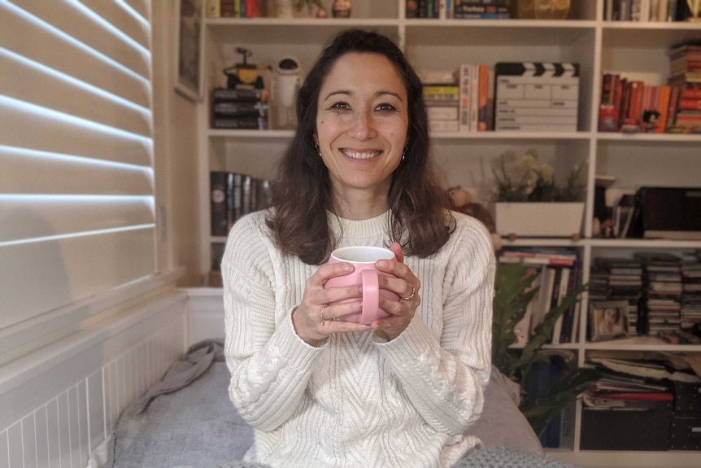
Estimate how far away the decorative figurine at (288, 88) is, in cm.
219.9
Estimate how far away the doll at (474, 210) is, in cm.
219.7
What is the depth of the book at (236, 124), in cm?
220.1
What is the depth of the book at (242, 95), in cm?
218.2
